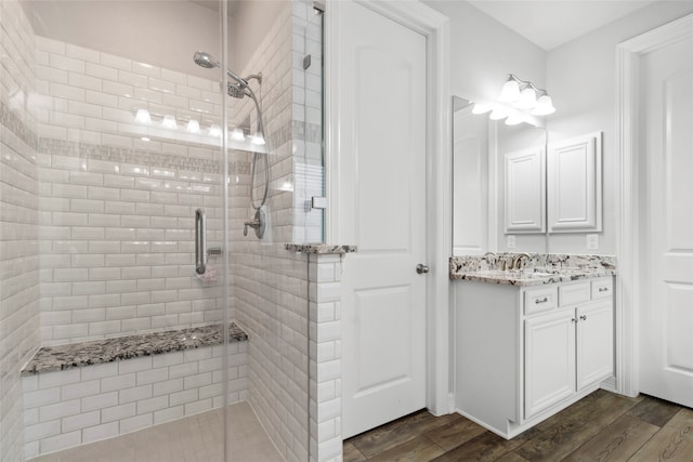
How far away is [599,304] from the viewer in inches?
86.8

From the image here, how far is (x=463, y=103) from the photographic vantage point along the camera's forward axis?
2.16m

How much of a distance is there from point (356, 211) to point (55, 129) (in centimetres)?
146

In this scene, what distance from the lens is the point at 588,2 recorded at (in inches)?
89.5

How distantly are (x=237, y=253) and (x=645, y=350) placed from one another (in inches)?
108

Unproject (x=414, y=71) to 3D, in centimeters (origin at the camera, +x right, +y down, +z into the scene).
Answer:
(40, -94, 200)

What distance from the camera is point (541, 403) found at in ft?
5.84

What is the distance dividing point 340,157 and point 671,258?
2.25 metres

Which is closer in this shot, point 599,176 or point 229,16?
point 229,16

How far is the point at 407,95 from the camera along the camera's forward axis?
1974 mm

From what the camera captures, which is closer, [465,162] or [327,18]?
[327,18]

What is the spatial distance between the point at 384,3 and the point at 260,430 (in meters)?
2.30

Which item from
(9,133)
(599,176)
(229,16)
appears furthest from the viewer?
(599,176)

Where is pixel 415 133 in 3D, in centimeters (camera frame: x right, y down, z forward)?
(41, -58, 201)

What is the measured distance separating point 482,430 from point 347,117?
1819mm

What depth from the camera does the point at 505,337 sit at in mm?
1763

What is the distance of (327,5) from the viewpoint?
5.38 feet

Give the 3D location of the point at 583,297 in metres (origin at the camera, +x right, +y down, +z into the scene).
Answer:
(1.46, 0.41, 2.08)

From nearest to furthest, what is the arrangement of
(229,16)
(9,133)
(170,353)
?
(9,133), (170,353), (229,16)

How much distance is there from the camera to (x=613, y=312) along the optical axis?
2.34 meters

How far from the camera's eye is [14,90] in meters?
1.43

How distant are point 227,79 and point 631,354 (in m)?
3.07

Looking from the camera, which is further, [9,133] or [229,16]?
[229,16]
